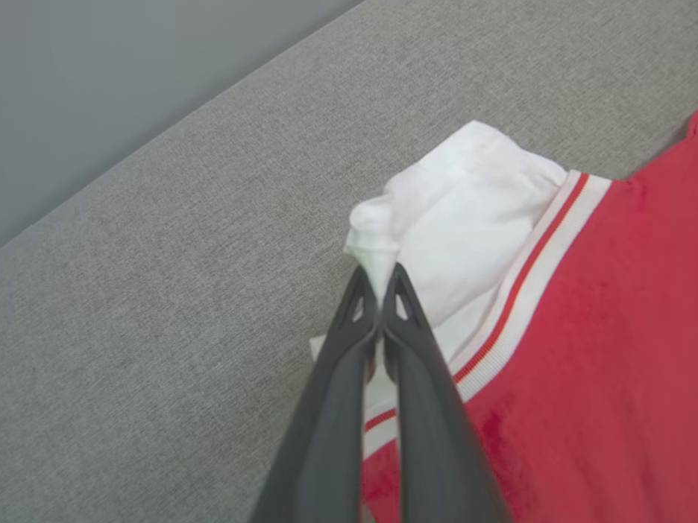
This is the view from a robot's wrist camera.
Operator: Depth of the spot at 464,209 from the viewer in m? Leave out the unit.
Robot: 0.157
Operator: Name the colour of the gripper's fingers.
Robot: The gripper's fingers are dark grey.
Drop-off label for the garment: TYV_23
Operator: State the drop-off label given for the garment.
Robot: The drop-off label for the garment is TYV_23.
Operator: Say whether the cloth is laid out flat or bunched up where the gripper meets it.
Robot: Bunched up
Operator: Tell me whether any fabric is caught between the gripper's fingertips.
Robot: Yes, it is.
